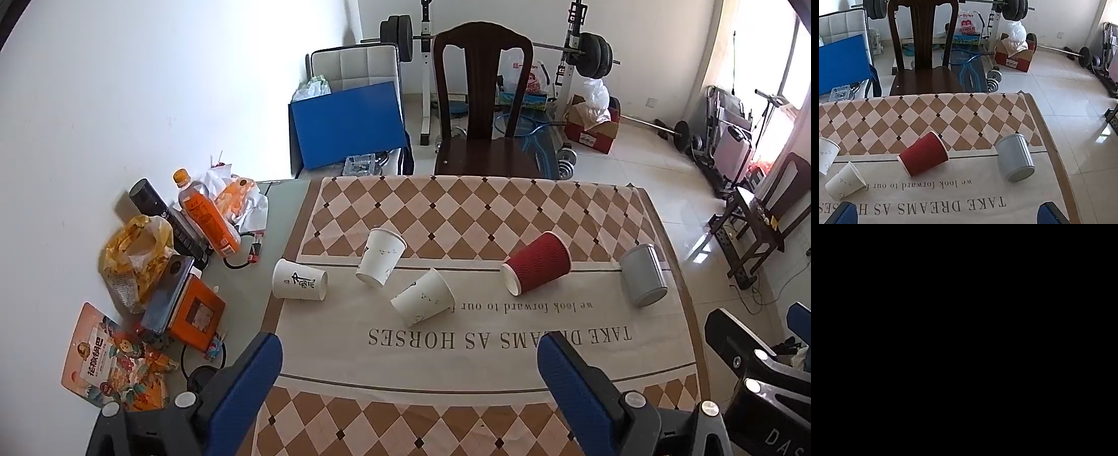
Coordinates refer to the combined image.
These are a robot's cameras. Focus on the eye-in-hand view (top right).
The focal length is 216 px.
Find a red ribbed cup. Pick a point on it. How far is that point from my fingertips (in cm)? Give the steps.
Where the fingertips would meet: pixel (949, 201), depth ≈ 12.9 cm
Red ribbed cup: pixel (924, 153), depth ≈ 50.4 cm
Ahead = object depth − fingertip depth = 50.4 − 12.9 = 37.5 cm
Right of the fingertips ≈ -5.5 cm
Down from the fingertips ≈ -0.9 cm
Total distance = √(ahead² + right² + down²) = √(37.5² + (-5.5)² + (-0.9)²) = 37.9 cm
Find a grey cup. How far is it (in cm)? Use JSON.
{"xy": [1014, 158], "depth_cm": 50.6}
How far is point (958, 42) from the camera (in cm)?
190.9
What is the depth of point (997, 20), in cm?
188.2
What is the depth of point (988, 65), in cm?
208.9
